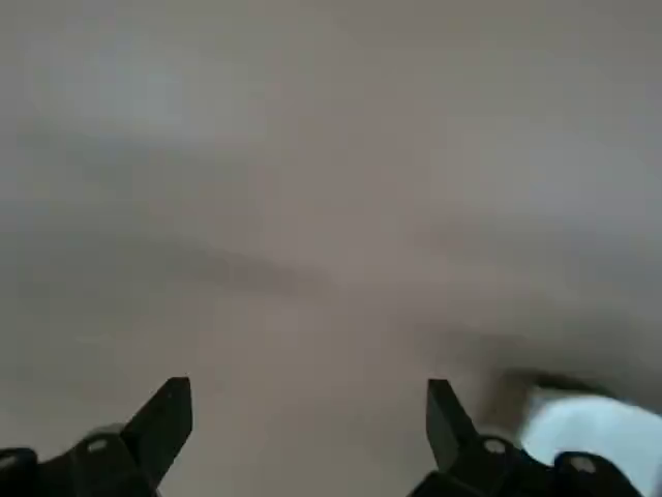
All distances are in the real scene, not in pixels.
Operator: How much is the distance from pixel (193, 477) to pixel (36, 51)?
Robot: 38.3 cm
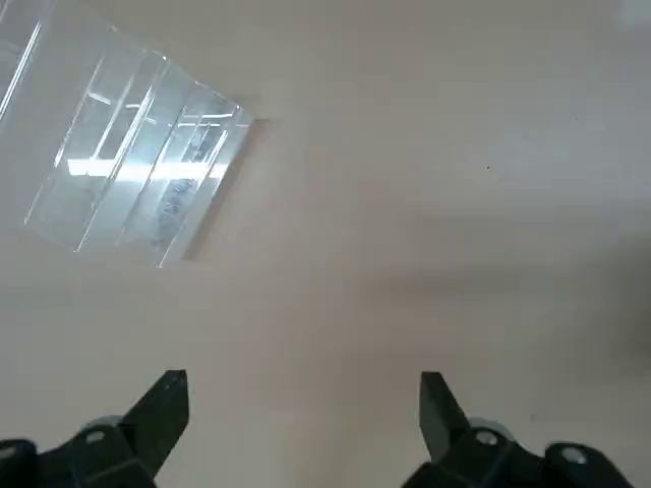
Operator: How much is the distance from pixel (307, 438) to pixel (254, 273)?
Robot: 27.7 cm
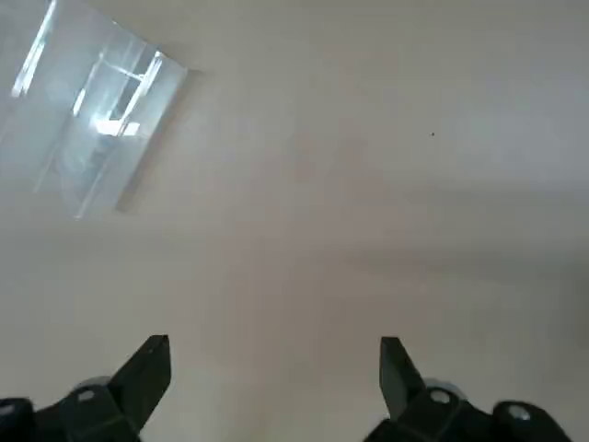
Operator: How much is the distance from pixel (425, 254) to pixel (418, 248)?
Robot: 1.4 cm
